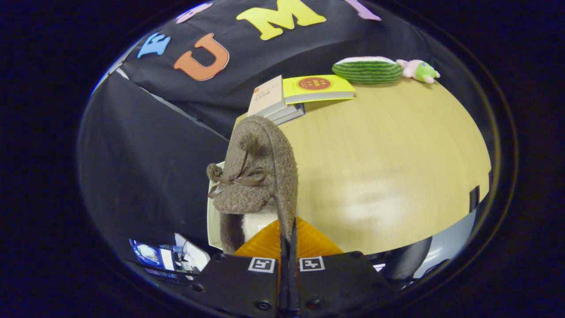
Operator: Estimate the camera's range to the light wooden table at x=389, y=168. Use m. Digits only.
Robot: 0.294
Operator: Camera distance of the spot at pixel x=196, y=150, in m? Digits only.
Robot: 0.877
